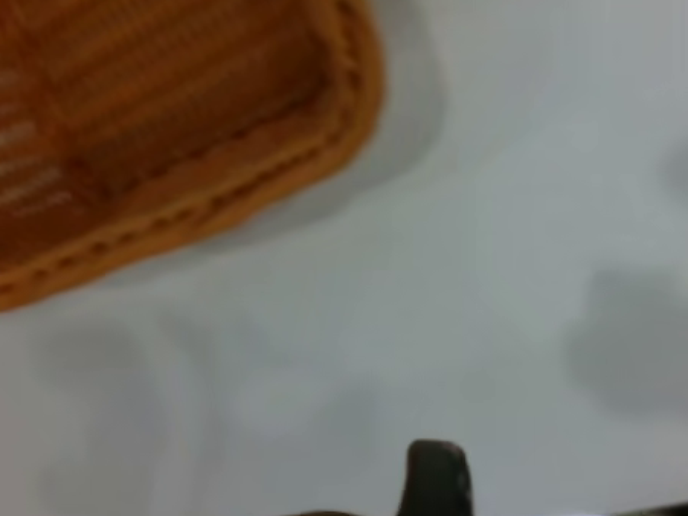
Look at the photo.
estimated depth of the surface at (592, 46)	14.7 inches
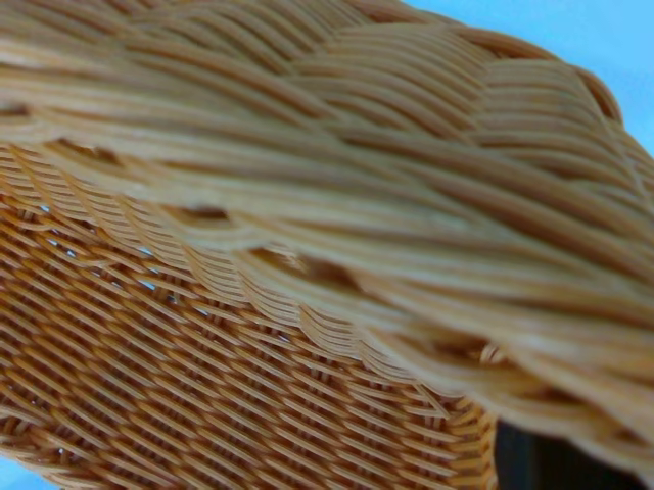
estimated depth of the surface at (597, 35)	11.7 inches
